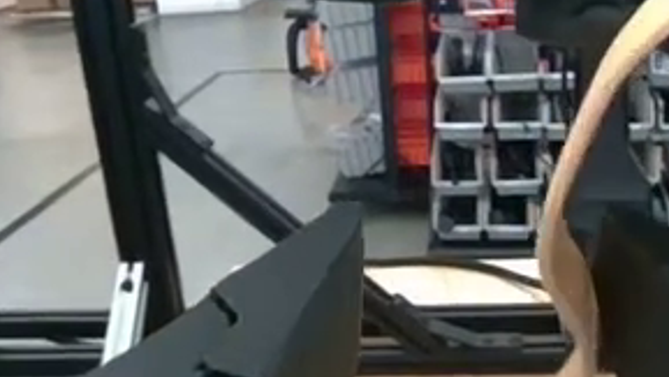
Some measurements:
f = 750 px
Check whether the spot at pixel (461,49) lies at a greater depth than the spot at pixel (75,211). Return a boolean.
False
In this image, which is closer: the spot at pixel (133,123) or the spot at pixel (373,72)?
The spot at pixel (133,123)
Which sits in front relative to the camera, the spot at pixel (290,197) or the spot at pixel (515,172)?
The spot at pixel (515,172)
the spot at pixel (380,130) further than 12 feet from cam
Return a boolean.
False
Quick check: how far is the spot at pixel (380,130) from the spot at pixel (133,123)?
About 7.2 feet
